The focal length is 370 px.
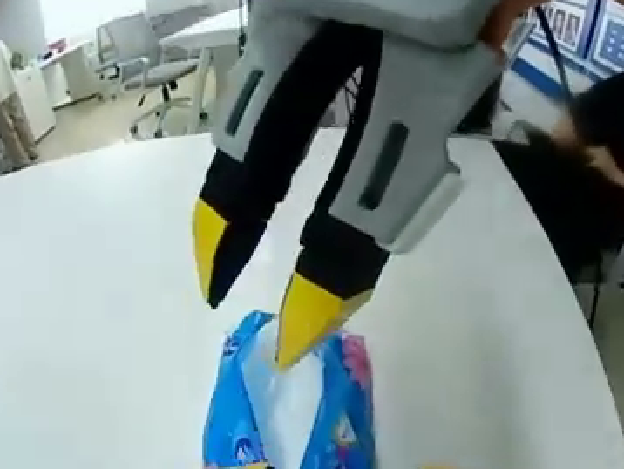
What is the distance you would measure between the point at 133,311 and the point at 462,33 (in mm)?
321

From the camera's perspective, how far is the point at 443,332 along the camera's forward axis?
272mm

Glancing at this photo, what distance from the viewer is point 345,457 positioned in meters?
0.160

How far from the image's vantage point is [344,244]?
0.370 ft

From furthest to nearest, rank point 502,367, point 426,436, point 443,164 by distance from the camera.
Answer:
point 502,367 → point 426,436 → point 443,164

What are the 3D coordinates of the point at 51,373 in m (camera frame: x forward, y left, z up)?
(0.250, 0.238, -0.110)

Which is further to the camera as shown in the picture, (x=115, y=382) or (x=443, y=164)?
(x=115, y=382)

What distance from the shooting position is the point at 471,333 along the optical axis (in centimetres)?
26.9

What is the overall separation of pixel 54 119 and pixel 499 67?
4124 millimetres

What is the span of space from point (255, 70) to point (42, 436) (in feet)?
0.997

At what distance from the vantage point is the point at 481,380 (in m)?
0.236

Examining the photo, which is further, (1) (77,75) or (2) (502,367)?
(1) (77,75)

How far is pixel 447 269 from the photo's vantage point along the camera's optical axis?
324 mm

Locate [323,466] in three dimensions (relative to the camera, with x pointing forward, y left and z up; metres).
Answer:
(0.152, -0.004, -0.111)

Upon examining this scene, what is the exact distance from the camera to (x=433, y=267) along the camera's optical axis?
32.6 cm

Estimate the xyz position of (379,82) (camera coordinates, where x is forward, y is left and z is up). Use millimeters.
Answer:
(98, -18, 44)

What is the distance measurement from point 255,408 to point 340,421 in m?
0.045

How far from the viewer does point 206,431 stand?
0.179m

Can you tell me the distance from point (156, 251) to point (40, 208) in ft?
0.941

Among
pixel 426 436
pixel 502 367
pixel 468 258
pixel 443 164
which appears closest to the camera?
pixel 443 164

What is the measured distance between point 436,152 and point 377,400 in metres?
0.193

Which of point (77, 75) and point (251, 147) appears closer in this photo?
point (251, 147)

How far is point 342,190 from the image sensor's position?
0.362ft
